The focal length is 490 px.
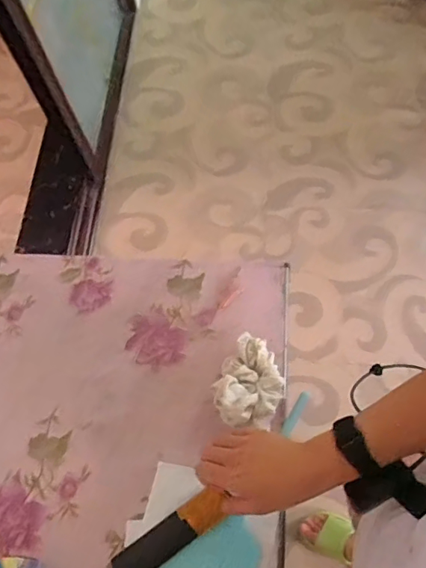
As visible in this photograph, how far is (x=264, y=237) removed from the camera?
164.8 centimetres

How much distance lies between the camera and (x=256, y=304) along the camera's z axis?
0.661m

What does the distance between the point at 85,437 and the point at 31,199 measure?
1.468m

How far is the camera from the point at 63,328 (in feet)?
2.230

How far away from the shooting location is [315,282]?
1591 mm

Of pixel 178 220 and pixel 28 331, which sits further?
pixel 178 220

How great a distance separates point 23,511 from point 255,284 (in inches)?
15.55

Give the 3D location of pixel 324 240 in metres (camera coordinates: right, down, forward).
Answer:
(0.388, -0.144, 1.663)

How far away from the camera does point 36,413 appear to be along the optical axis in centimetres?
63.5

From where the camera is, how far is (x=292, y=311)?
5.070 ft

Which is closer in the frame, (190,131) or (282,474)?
(282,474)

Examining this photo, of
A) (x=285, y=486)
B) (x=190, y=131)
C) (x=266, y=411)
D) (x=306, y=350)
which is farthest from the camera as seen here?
(x=190, y=131)

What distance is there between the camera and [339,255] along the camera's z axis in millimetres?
1634

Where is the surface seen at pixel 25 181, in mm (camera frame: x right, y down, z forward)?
(-642, -345, 1895)

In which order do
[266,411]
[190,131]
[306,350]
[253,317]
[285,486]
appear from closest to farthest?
[285,486] → [266,411] → [253,317] → [306,350] → [190,131]

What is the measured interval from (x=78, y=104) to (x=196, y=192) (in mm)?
468

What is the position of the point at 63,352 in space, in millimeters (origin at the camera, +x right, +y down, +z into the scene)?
(-189, 92, 661)

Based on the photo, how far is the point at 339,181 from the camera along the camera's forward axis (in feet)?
5.785

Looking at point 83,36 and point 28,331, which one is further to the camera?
point 83,36

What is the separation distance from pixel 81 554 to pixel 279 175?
1.449 metres

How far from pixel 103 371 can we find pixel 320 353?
949 mm

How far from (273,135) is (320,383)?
91.4 centimetres

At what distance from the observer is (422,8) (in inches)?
87.03
